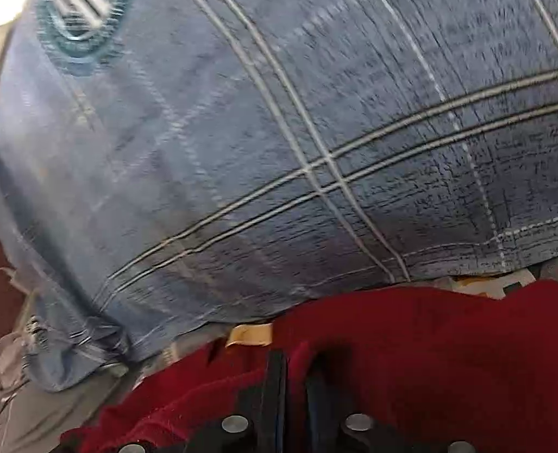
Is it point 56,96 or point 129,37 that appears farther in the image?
point 56,96

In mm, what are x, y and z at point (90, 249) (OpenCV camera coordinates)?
(-192, 18, 304)

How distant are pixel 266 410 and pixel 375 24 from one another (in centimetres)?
15.2

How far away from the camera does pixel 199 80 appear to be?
17.6 cm

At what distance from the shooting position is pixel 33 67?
0.222 meters

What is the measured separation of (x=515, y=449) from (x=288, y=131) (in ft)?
0.579

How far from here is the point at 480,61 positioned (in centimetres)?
11.1

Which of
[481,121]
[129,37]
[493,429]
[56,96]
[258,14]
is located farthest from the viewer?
[56,96]

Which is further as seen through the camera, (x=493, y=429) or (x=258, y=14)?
(x=258, y=14)

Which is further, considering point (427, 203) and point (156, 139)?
point (156, 139)

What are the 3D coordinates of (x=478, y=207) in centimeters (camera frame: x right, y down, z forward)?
(9.6, -1.2, 14.2)

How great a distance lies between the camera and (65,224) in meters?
0.310

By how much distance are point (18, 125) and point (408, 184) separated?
0.375 m

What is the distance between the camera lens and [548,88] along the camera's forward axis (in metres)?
0.099

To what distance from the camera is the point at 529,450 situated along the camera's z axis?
0.078m

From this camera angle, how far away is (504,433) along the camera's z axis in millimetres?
89

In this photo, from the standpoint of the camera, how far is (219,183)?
0.656 feet

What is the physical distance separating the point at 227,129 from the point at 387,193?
0.092 m

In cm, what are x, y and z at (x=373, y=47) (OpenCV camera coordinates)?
(4.0, -8.0, 13.0)

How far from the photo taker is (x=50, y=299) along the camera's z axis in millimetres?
432

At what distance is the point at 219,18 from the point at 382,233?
0.145 m

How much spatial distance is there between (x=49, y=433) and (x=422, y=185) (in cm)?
54.8

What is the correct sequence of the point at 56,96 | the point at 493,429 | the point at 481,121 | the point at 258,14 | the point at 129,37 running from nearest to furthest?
the point at 493,429 < the point at 481,121 < the point at 258,14 < the point at 129,37 < the point at 56,96
